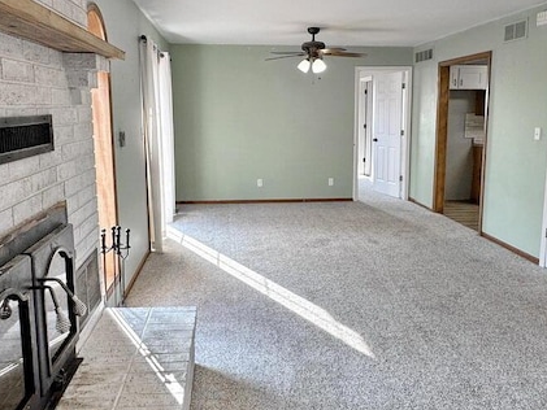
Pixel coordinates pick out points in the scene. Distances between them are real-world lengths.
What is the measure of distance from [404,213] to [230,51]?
3368mm

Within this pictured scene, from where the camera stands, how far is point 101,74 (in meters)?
2.74

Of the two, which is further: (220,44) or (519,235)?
(220,44)

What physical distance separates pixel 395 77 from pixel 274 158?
2.38m

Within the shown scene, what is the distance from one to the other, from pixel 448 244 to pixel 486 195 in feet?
2.48

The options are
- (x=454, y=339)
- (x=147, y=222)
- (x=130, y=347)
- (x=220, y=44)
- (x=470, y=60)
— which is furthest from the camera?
(x=220, y=44)

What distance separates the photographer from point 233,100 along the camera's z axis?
617 cm

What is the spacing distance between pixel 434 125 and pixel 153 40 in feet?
12.5

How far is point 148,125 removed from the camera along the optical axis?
3971mm

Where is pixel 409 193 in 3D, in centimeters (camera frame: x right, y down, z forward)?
(212, -20, 672)

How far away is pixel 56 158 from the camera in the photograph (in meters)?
1.75

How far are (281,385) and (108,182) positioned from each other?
1751 millimetres

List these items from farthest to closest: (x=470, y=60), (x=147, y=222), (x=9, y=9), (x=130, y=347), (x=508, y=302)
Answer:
(x=470, y=60), (x=147, y=222), (x=508, y=302), (x=130, y=347), (x=9, y=9)

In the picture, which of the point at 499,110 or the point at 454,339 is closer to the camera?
the point at 454,339

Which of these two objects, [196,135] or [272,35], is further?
[196,135]

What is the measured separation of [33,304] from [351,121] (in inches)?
221

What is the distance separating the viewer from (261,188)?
653 cm

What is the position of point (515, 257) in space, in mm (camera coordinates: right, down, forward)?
(2331, 490, 4230)

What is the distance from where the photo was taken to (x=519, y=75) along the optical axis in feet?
13.4

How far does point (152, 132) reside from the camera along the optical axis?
13.5 feet

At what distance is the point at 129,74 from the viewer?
134 inches

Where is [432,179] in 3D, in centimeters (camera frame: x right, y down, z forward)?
(221, -37, 599)

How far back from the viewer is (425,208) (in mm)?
6193
